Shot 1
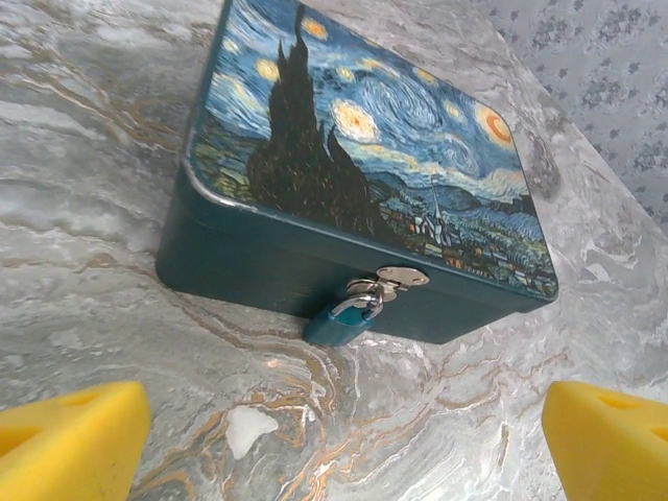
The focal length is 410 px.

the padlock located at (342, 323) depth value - 18.2 centimeters
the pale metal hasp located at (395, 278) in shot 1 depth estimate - 15.9 centimeters
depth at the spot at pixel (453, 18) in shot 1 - 51.2 centimeters
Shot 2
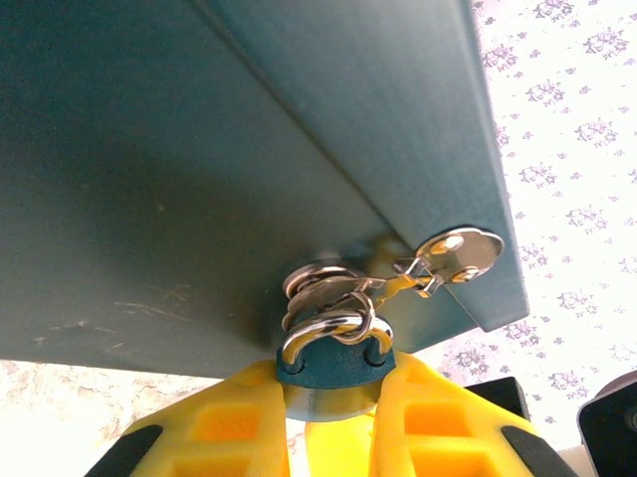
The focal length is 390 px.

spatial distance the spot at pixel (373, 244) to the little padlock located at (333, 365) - 2.9 centimeters
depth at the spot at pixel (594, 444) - 12.9 centimeters
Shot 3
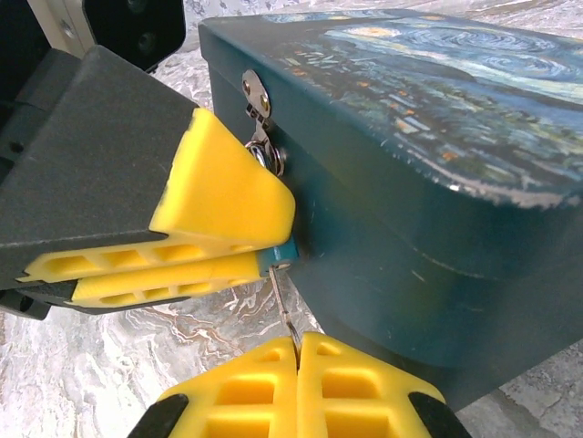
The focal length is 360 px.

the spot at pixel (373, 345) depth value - 9.9 centimeters
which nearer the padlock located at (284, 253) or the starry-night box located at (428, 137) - the starry-night box
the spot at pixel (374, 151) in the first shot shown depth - 16.9 centimeters
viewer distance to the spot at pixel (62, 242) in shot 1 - 16.3 centimeters
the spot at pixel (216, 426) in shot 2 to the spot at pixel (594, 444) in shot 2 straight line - 13.0 centimeters
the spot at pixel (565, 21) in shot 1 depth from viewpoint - 58.1 centimeters
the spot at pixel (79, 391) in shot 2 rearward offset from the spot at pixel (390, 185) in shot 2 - 8.4 centimeters
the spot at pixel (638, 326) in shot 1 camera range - 37.6 centimeters
